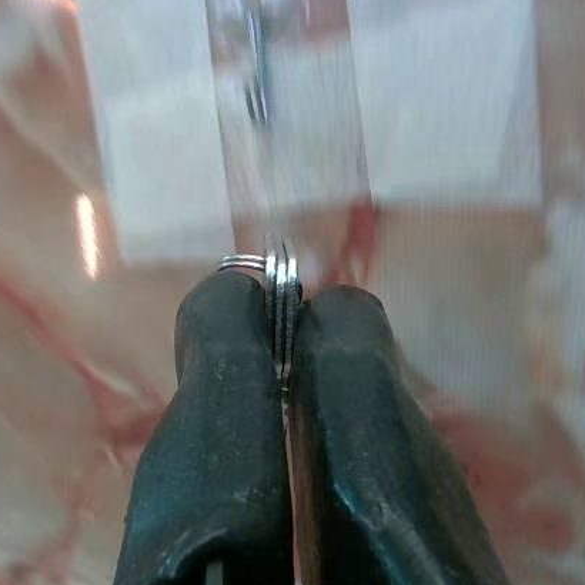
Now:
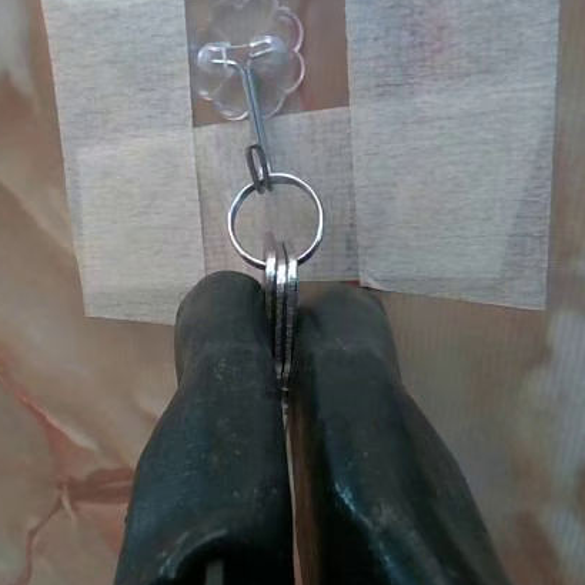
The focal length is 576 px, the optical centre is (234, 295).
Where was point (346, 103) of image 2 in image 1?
[347, 33]
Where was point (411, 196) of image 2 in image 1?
[412, 111]
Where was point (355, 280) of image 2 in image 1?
[367, 193]
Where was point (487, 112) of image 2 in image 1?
[473, 26]
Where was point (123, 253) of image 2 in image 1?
[153, 198]
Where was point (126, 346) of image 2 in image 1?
[159, 287]
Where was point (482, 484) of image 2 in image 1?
[500, 379]
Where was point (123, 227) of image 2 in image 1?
[152, 173]
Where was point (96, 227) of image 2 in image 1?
[127, 176]
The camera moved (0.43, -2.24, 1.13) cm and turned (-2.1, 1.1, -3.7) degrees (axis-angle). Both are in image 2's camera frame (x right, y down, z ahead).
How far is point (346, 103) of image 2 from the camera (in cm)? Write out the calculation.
Same point in image 1: (347, 33)
Lens distortion: small
Corrected for the turn = (347, 33) rotated by (2.1, -1.1, 3.7) degrees = (355, 16)
Shift in y = 16 - 103 = -87 px
Pixels from centre = 16 - 295 = -279 px
Depth = (focal length * move down - pixels from centre * move ahead) / shift = (576 * (-2.24) - (-279) * 1.13) / (-87) = (-1290.24 - (-315.27)) / (-87) = -974.97 / (-87) = 11.2 cm
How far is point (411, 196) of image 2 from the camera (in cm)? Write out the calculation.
Same point in image 1: (412, 111)
Lens distortion: small
Corrected for the turn = (412, 111) rotated by (2.1, -1.1, 3.7) degrees = (414, 100)
Shift in y = 100 - 196 = -96 px
Pixels from centre = 100 - 295 = -195 px
Depth = (focal length * move down - pixels from centre * move ahead) / shift = (576 * (-2.24) - (-195) * 1.13) / (-96) = (-1290.24 - (-220.35)) / (-96) = -1069.89 / (-96) = 11.1 cm
